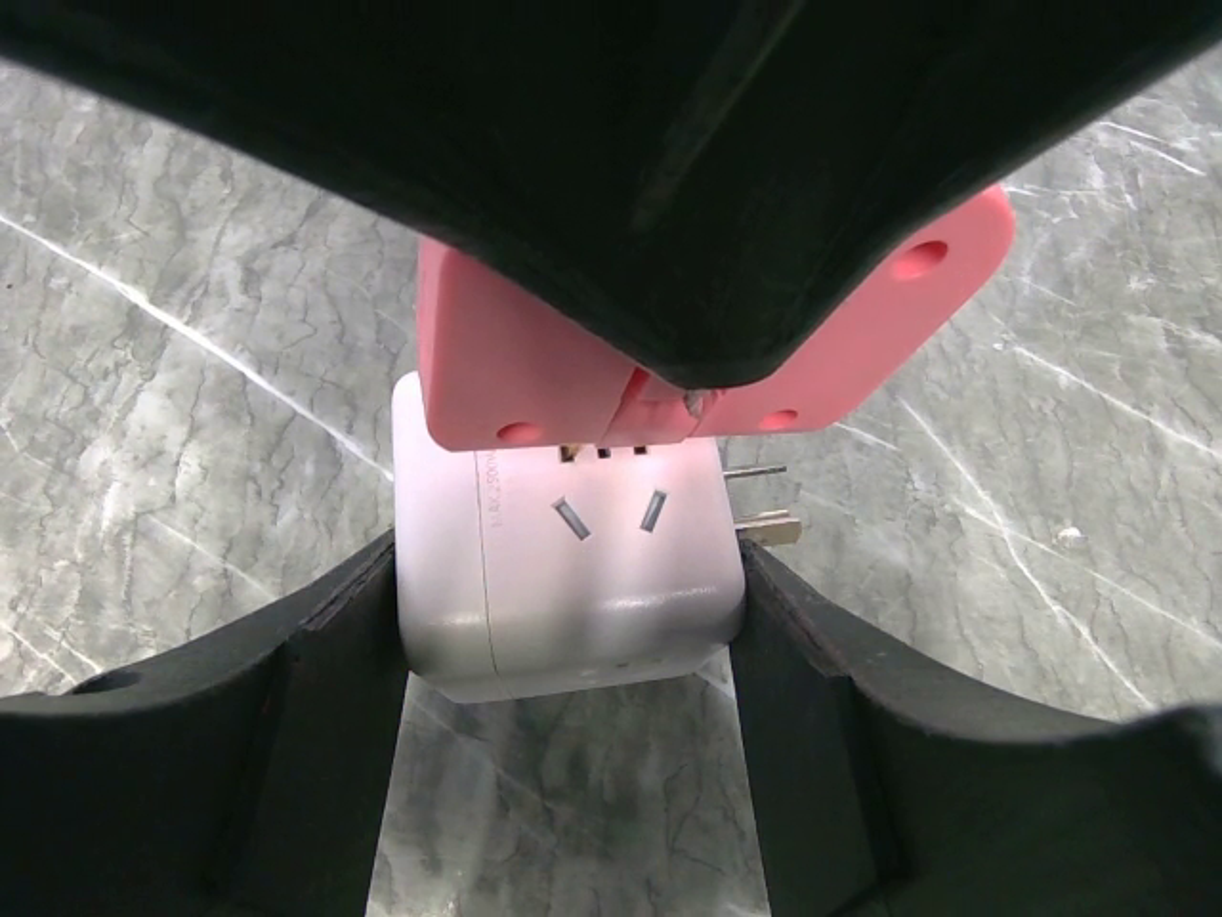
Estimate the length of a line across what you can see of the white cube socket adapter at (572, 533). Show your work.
Real span ≈ 5.5 cm
Opposite edges: (398, 538), (734, 529)
Span in pixels = √((734 - 398)² + (538 - 529)²) = 336 px
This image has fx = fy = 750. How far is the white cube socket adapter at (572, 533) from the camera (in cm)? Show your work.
Depth = focal length · real span / span in pixels = 750 · 5.5 / 336 = 12.3 cm
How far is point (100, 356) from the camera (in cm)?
19.8
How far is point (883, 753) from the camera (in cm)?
6.6
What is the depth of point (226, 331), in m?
0.202
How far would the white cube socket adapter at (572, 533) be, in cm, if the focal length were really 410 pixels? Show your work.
Depth = focal length · real span / span in pixels = 410 · 5.5 / 336 = 6.7 cm
